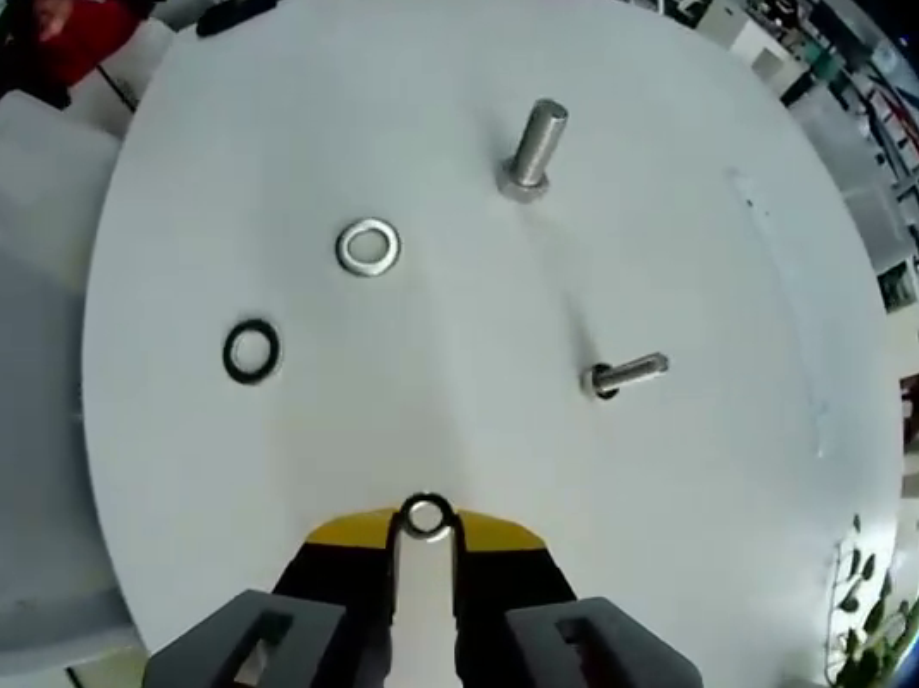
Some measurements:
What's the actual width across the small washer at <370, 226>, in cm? I'd put it at 3.4 centimetres.
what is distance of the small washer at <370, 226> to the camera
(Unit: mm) About 191 millimetres.
